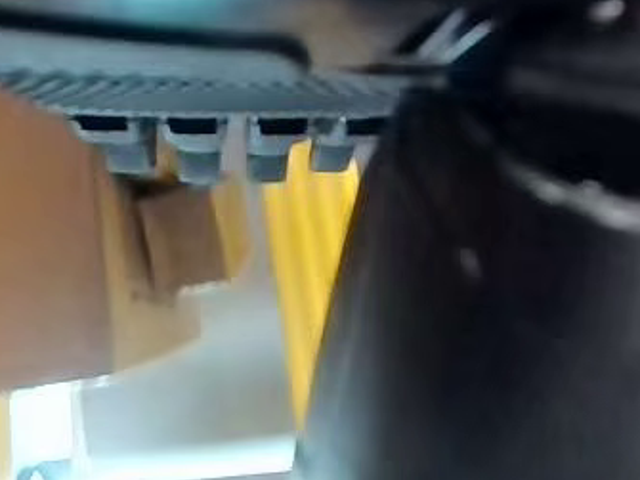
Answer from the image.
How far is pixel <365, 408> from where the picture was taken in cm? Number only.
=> 6.5
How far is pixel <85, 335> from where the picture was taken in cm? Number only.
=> 51.1
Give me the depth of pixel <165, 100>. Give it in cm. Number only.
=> 7.2
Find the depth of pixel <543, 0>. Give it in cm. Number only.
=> 5.0
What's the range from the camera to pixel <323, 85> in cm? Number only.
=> 6.3
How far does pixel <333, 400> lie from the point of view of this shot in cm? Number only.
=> 7.1
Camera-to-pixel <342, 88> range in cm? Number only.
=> 6.5
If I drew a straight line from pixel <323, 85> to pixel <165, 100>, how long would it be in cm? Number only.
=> 2.3
